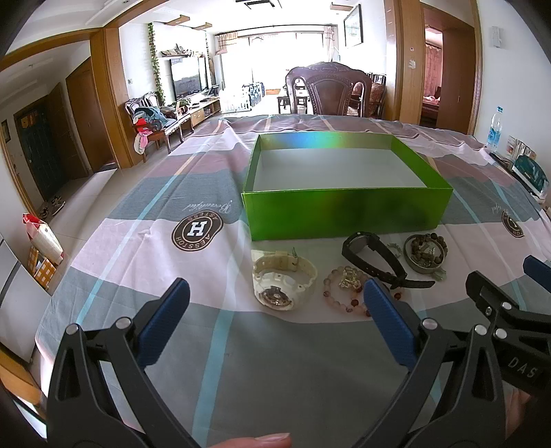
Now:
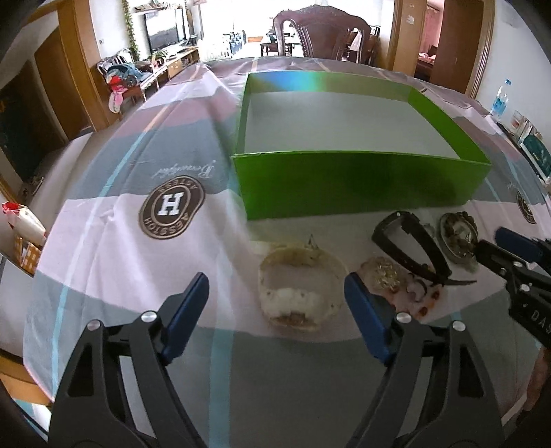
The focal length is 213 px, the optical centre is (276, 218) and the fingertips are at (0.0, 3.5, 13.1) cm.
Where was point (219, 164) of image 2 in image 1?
[234, 203]
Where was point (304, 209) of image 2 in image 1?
[293, 232]
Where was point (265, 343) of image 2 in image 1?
[256, 318]
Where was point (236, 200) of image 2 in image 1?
[245, 227]
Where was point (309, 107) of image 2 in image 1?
[308, 160]
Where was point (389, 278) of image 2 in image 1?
[353, 280]
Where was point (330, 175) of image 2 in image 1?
[317, 208]
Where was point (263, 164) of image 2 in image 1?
[265, 199]
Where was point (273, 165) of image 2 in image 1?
[273, 200]
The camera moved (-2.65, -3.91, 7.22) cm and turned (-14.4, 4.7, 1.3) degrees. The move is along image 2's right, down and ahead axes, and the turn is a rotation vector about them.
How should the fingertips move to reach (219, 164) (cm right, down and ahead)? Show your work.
In image 1: (234, 203)
Lens distortion: too large to triangulate
Depth: about 23.8 cm
Right of the camera: about -6.7 cm
Down from the camera: about -6.3 cm
Offset = (right, down, depth) - fingertips = (-6.7, -6.3, 23.8) - (0.0, 3.5, 13.1) = (-6.7, -9.8, 10.7) cm
Would the fingertips close on that exact spot? no
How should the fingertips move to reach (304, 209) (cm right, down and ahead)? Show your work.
In image 1: (293, 232)
Lens distortion: small
Without the rotation = (293, 232) rotated by (14.4, -4.7, -1.3) degrees = (275, 178)
Disparity in y = 178 - 209 = -31 px
Pixels from centre = 178 - 218 = -40 px
Depth = (focal length * move down - pixels from centre * move ahead) / disparity = (213 * (-3.91) - (-40) * 7.22) / (-31) = (-832.83 - (-288.8)) / (-31) = -544.03 / (-31) = 17.5 cm
Right of the camera = (x - centre x) * depth / focal length = (304 - 276) * 17.5 / 213 = 2.3 cm
Down from the camera = (y - centre y) * depth / focal length = (209 - 218) * 17.5 / 213 = -0.7 cm
Offset = (right, down, depth) - fingertips = (2.3, -0.7, 17.5) - (0.0, 3.5, 13.1) = (2.3, -4.2, 4.4) cm
Would the fingertips close on that exact spot? no
